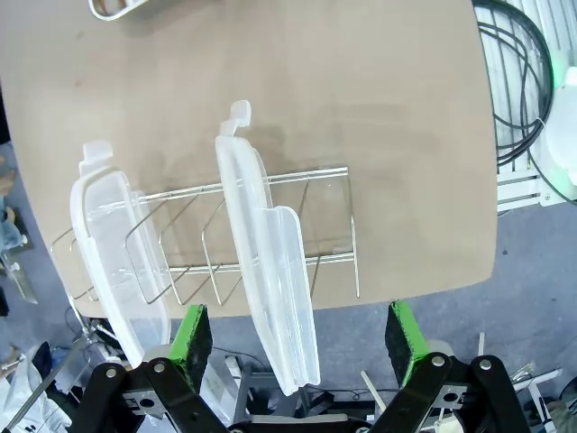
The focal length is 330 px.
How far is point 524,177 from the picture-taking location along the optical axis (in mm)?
400

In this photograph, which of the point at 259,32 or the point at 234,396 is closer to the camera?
the point at 259,32

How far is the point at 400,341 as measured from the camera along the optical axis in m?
0.111

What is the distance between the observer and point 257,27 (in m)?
0.264

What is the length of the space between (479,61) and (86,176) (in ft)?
1.138

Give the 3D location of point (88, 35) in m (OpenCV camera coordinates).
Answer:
(-0.226, -0.208, 0.281)

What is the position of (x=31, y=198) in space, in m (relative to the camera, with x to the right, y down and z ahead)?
(-0.380, -0.029, 0.379)

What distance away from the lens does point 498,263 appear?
1.226m

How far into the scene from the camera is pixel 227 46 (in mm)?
274

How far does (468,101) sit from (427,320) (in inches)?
53.13

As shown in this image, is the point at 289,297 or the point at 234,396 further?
the point at 234,396

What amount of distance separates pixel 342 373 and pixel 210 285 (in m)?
1.464

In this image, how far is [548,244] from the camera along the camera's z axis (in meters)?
1.151

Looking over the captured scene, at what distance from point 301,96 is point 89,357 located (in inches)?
97.35

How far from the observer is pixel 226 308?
0.386 metres

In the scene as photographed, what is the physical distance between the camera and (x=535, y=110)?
35.4 cm

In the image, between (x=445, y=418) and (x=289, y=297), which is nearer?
(x=289, y=297)
